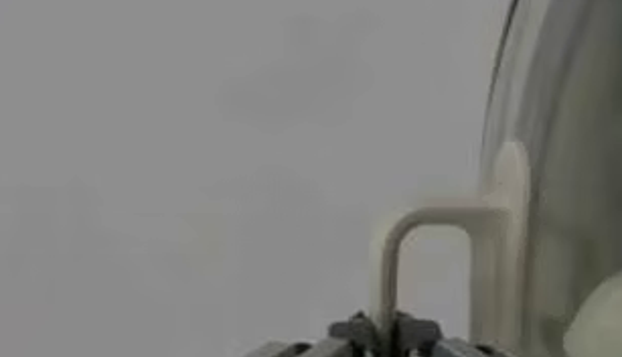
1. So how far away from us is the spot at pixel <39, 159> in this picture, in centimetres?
About 50.4 centimetres.
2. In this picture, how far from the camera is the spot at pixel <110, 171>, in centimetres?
About 50.7 centimetres.
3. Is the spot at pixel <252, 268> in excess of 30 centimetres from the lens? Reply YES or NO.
YES.
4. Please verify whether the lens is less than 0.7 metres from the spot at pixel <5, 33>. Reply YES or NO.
YES.
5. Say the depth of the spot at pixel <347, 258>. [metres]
About 0.516 metres.
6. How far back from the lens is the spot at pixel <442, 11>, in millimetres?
About 526 millimetres.
